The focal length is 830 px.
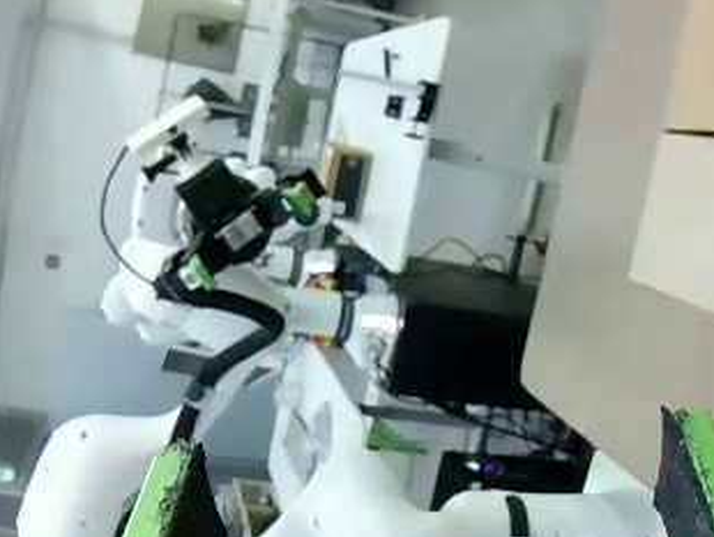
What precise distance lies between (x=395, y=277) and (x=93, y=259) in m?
4.17

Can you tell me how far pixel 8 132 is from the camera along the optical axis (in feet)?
16.83

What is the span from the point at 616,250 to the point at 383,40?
151.5 cm

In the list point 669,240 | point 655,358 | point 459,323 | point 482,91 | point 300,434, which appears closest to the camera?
point 669,240

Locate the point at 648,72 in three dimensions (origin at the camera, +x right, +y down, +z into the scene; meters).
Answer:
(0.318, -0.215, 0.869)

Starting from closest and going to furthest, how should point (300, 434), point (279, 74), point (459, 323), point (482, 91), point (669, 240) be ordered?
1. point (669, 240)
2. point (459, 323)
3. point (300, 434)
4. point (482, 91)
5. point (279, 74)

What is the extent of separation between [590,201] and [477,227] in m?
2.40

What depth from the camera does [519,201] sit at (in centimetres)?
305.5

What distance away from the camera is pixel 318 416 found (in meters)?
2.29

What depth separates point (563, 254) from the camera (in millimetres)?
999

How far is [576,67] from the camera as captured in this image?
2788 mm

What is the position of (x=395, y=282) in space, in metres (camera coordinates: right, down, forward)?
(0.092, 0.034, 2.043)

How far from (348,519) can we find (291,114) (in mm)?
4601

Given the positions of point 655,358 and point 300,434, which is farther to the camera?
point 300,434

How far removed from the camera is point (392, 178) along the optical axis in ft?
6.40

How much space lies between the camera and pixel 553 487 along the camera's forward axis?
7.059ft

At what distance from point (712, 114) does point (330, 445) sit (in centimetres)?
168.8

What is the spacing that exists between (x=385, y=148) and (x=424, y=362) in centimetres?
52.8

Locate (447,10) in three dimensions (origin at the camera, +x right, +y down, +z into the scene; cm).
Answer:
(46.7, -134.5, 423.6)

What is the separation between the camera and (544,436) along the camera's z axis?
2276 mm

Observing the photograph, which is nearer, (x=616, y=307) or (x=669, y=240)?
(x=669, y=240)

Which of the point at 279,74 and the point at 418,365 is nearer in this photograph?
the point at 418,365

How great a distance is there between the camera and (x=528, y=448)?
7.581ft
